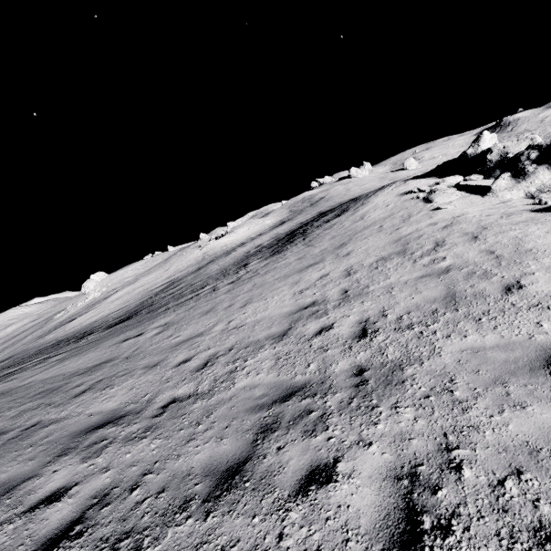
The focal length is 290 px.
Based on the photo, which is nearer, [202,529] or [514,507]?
[514,507]

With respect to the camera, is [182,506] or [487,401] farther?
[487,401]

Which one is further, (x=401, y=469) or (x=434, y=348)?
(x=434, y=348)

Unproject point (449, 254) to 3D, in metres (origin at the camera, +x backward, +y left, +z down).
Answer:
(-9.03, -5.33, -0.63)

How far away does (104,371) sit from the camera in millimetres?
9976

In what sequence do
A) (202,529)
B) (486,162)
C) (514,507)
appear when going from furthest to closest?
(486,162), (202,529), (514,507)

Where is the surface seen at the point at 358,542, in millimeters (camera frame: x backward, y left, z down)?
(-2654, -754, 2419)

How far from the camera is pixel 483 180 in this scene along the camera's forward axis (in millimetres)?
17275

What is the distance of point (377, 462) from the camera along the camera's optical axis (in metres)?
3.41

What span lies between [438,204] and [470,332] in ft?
36.1

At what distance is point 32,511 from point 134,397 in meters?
3.00

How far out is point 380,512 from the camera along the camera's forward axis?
113 inches

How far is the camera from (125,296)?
38859 millimetres

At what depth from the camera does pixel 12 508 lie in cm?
437

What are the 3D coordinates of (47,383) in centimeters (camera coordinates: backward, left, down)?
(-1095, 863, 410)

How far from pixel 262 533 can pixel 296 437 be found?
132 centimetres

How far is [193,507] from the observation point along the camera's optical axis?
3.48 metres

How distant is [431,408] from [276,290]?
7.95 meters

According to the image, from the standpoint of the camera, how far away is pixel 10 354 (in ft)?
119

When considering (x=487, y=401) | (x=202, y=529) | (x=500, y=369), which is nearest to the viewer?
(x=202, y=529)

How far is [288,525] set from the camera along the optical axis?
296cm

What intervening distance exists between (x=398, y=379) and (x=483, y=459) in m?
1.70

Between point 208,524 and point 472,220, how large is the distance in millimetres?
12210
